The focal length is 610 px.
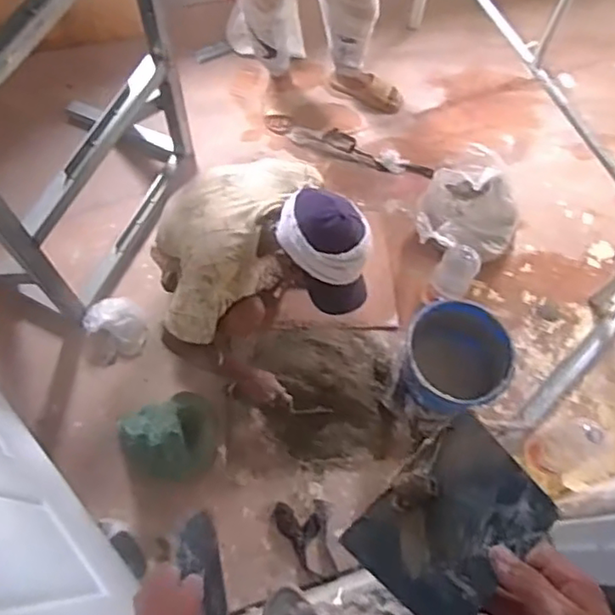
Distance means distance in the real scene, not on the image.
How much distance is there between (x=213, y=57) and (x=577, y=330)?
1.498 metres

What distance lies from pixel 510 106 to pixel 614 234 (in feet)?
1.983

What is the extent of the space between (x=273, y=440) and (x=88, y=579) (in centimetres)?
69.0

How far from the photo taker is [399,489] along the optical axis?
20.29 inches

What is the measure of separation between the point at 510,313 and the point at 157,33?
1275 millimetres

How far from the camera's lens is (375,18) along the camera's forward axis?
1.637 metres

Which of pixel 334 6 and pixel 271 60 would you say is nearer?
pixel 334 6

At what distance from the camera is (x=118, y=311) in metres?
1.749

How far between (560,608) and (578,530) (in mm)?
970

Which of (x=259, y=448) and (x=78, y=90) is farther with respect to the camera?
(x=78, y=90)

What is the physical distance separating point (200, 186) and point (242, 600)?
3.344 feet

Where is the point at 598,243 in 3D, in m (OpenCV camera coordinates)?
(0.870, -0.207, 1.930)

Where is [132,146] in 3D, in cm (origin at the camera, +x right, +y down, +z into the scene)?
(-56.8, -51.8, 186.1)

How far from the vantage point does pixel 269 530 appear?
1.662 meters

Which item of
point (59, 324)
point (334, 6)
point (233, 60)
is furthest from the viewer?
point (233, 60)

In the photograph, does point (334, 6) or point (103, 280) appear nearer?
point (334, 6)

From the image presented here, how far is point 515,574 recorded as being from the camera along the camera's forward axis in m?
0.460

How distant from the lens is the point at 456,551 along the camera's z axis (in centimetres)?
49.6

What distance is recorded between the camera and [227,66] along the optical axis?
2094 millimetres

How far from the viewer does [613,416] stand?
1793 mm

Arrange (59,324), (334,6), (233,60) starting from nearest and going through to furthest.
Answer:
(334,6) → (59,324) → (233,60)

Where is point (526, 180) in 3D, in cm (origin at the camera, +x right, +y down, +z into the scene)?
(72.7, -43.5, 208.4)

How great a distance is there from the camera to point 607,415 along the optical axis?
178.9 centimetres
